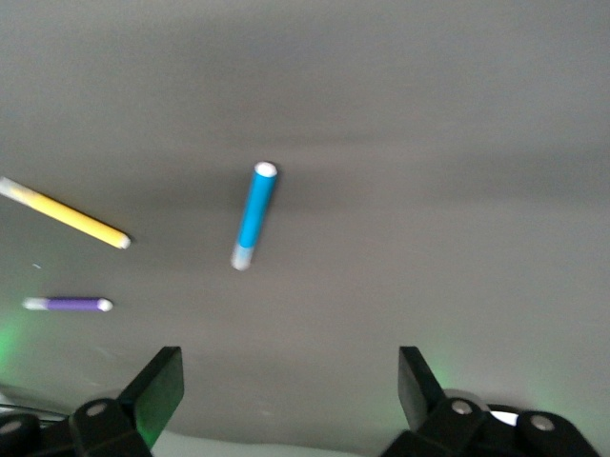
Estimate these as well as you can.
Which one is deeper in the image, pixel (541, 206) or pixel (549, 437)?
Pixel (541, 206)
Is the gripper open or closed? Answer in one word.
Open
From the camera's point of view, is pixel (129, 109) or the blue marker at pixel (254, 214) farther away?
The blue marker at pixel (254, 214)
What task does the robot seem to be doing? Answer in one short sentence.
It seems to be getting ready to pick up markers from a flat grey surface.
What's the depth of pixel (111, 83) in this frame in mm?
277 mm
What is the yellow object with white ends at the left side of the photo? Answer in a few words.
A yellow marker
